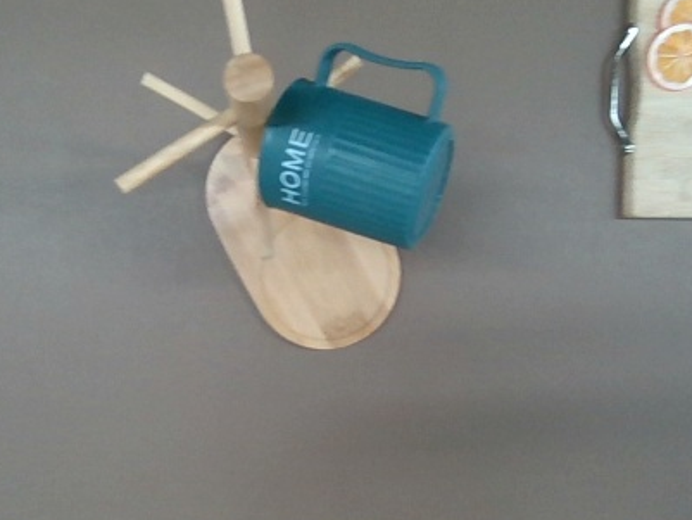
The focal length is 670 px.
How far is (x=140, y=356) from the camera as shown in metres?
0.609

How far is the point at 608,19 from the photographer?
66.4 cm

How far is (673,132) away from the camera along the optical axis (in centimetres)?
65.4

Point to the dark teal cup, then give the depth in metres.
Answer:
(358, 163), 0.380 metres

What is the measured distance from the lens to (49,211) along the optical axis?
1.975 ft

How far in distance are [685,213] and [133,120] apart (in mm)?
520

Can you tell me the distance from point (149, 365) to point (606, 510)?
47.0 cm

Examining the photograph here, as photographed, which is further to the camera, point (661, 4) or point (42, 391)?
point (661, 4)

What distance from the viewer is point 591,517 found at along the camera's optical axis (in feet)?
2.157

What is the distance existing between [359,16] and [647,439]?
49.1 centimetres

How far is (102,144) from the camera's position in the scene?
0.609 m

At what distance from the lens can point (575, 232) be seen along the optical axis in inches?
25.95

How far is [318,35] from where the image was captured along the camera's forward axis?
0.634 m

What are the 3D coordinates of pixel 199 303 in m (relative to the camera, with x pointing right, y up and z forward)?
(-0.137, -0.040, 0.616)

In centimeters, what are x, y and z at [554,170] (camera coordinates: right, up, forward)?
(19.6, 8.3, 65.7)

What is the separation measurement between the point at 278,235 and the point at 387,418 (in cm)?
20.2

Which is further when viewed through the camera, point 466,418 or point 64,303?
point 466,418
